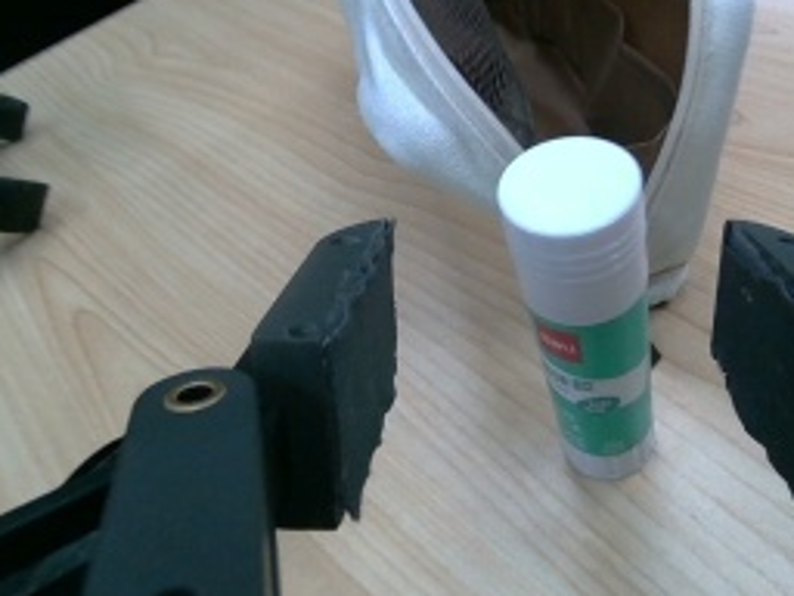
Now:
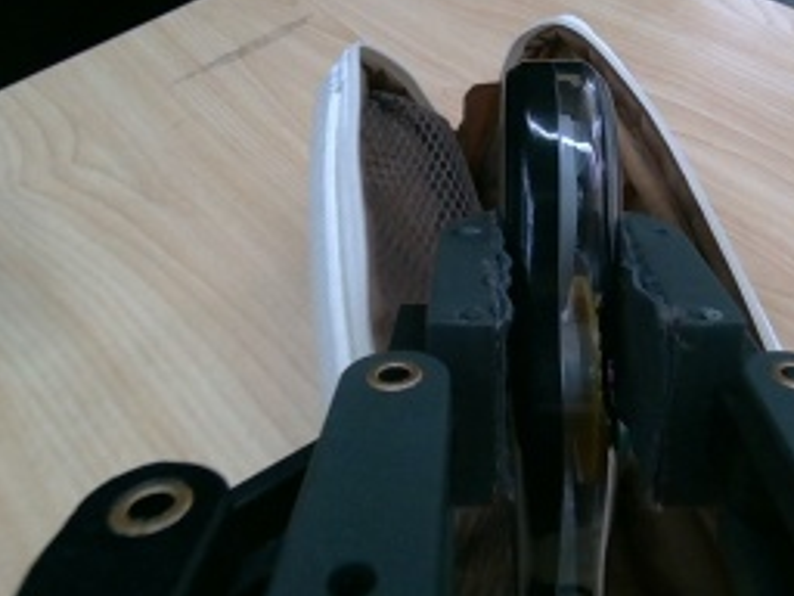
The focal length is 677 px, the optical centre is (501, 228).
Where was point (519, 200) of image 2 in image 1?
moved
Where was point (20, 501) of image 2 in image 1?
[132, 243]
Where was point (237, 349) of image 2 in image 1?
[291, 136]
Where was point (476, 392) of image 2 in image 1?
on the gripper
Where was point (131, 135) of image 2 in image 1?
[197, 32]
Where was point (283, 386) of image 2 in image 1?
[329, 150]
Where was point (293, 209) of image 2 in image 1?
[329, 52]
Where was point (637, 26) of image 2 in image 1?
out of view
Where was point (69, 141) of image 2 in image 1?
[148, 45]
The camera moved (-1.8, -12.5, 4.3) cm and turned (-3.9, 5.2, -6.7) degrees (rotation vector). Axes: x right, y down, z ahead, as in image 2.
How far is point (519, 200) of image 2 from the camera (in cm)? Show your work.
In image 1: it moved, so can't triangulate
Depth by eye: about 9.7 cm
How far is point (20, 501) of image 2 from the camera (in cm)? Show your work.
In image 1: (132, 243)
Lens distortion: small
Without the rotation = (132, 243) rotated by (3.9, -5.2, 6.7) degrees = (50, 147)
Parallax in y = 147 - 501 = -354 px
Pixels from centre = 147 - 228 = -81 px
Depth = (focal length * move down - pixels from centre * move ahead) / parallax = (677 * (-12.5) - (-81) * 4.3) / (-354) = (-8462.5 - (-348.3)) / (-354) = -8114.2 / (-354) = 22.9 cm
